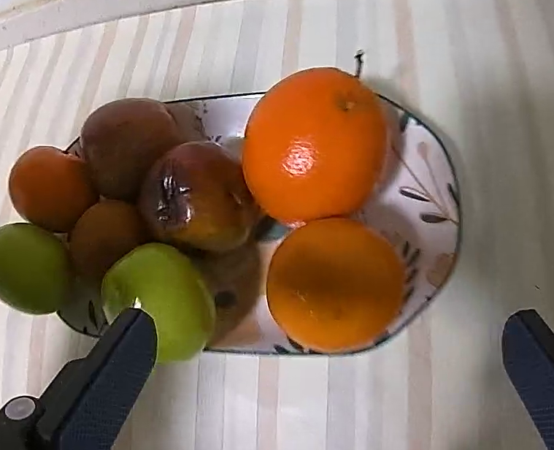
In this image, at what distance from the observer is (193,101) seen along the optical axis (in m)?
0.29

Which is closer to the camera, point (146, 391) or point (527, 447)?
point (527, 447)

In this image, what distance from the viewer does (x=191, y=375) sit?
262 mm

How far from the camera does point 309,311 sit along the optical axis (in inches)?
7.73

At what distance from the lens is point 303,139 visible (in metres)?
0.21

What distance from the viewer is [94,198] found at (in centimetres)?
26.3

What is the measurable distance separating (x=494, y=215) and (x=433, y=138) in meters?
0.06

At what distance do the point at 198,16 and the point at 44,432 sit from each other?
358 mm

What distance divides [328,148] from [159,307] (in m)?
0.11

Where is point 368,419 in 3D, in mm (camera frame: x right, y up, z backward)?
(48, -109, -232)

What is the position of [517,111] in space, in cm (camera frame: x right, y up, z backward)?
(16.1, 7.5, -26.6)

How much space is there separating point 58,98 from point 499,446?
1.402 ft

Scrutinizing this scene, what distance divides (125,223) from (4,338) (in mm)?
170

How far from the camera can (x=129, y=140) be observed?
0.819 feet

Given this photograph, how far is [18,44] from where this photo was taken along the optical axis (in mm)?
405

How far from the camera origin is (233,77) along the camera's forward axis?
32.4 cm

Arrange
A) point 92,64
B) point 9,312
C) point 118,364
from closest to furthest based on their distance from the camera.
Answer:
point 118,364 < point 9,312 < point 92,64

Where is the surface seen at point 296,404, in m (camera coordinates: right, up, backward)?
(0.009, -0.102, -0.244)

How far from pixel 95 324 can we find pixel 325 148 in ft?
0.58

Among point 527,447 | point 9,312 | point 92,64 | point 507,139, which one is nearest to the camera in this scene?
point 527,447

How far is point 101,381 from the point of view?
86 millimetres

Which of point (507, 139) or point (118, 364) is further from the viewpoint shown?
point (507, 139)

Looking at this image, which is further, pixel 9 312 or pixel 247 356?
pixel 9 312
